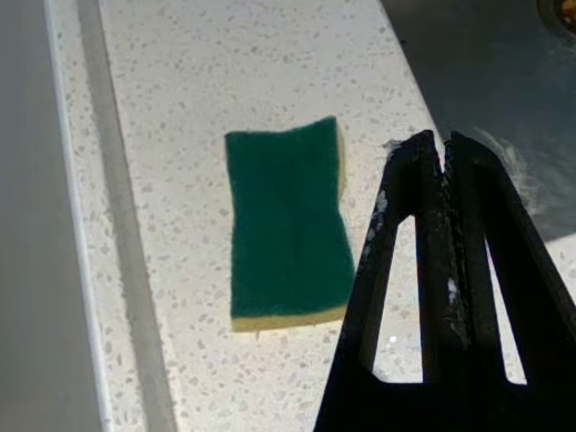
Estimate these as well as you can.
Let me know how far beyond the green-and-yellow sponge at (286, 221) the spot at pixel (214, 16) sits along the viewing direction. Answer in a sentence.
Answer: The depth of the spot at pixel (214, 16) minus the depth of the green-and-yellow sponge at (286, 221) comes out to 2.8 in.
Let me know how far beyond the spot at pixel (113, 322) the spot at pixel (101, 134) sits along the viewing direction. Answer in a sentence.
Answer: The depth of the spot at pixel (101, 134) minus the depth of the spot at pixel (113, 322) comes out to 1.9 in.
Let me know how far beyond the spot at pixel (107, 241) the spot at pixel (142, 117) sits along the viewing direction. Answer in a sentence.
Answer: The depth of the spot at pixel (142, 117) minus the depth of the spot at pixel (107, 241) comes out to 3.1 in.
